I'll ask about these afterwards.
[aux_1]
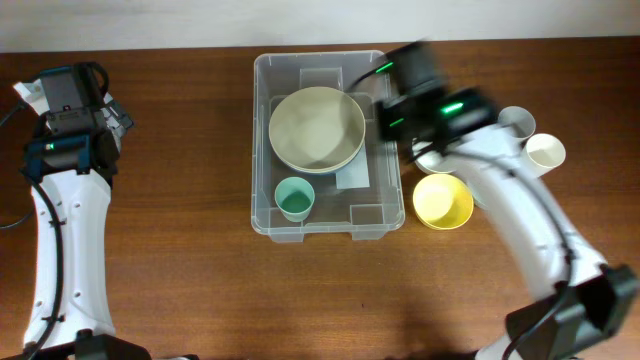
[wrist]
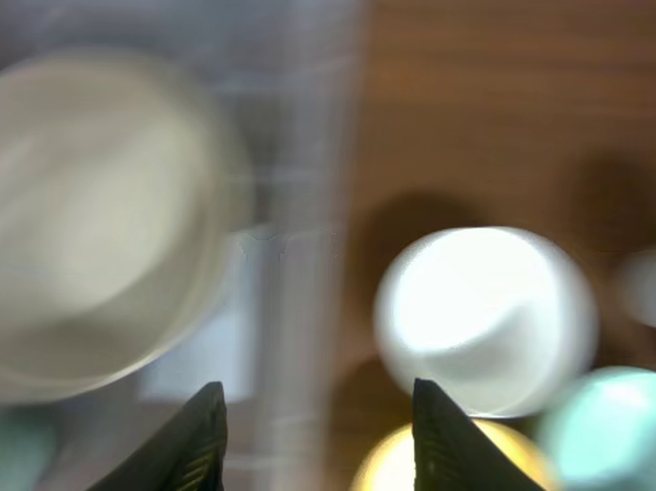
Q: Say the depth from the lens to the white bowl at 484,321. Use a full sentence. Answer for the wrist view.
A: The estimated depth of the white bowl at 484,321 from the camera is 13.0 in.
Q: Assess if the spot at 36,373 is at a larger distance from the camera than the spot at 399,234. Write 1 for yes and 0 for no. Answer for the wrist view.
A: 0
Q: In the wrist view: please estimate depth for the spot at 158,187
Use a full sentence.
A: The camera depth at the spot at 158,187 is 11.9 in.
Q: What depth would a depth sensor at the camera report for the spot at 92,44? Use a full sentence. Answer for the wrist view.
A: From where the picture was taken, the spot at 92,44 is about 13.8 in away.
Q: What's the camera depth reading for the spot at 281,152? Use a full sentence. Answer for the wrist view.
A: The spot at 281,152 appears at a camera distance of 13.6 in.
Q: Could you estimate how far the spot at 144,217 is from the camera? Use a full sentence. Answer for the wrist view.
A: In camera coordinates, the spot at 144,217 has a depth of 11.8 in.
